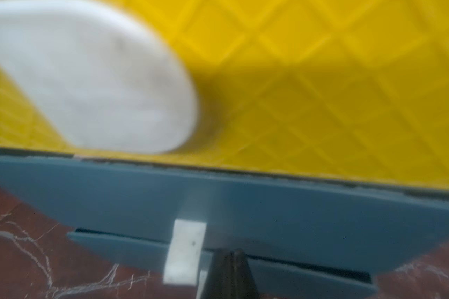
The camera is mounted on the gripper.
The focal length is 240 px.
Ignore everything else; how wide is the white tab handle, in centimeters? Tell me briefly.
About 1.3 centimeters across.
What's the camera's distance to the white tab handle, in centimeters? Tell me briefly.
It's about 9.3 centimeters away.
